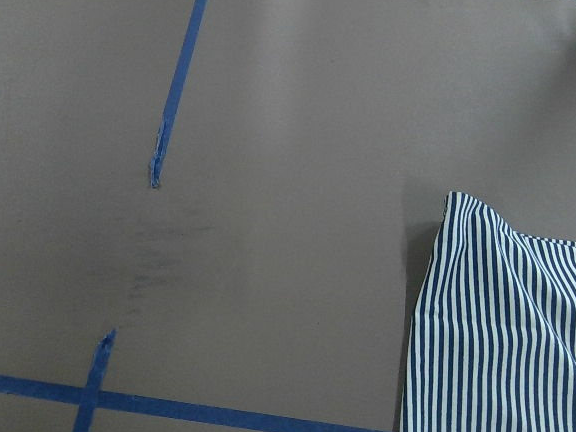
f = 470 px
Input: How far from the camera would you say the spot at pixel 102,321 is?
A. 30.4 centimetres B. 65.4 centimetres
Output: A. 30.4 centimetres
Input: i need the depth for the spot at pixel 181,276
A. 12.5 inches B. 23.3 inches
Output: A. 12.5 inches
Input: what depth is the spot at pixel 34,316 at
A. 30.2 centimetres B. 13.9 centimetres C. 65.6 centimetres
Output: A. 30.2 centimetres
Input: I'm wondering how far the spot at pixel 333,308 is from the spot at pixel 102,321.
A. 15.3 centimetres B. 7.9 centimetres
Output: A. 15.3 centimetres
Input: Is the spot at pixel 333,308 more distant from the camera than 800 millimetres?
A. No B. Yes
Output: A. No
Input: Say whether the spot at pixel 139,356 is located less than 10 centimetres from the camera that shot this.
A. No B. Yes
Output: A. No
